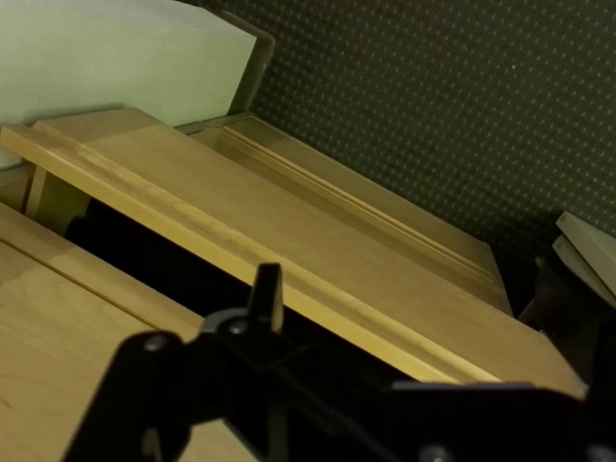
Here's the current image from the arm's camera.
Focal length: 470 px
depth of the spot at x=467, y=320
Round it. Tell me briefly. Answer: It's about 50cm away.
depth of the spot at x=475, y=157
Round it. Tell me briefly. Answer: It's about 101cm away.
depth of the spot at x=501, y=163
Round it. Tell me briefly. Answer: It's about 100cm away.
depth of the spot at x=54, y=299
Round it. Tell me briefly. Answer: It's about 37cm away.
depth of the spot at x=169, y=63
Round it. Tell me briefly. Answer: It's about 68cm away.
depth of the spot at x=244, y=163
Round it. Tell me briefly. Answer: It's about 80cm away.
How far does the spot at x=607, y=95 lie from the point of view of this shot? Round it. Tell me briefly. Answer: Somewhere near 92cm.
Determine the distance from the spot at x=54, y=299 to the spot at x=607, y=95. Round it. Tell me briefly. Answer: That's roughly 101cm.
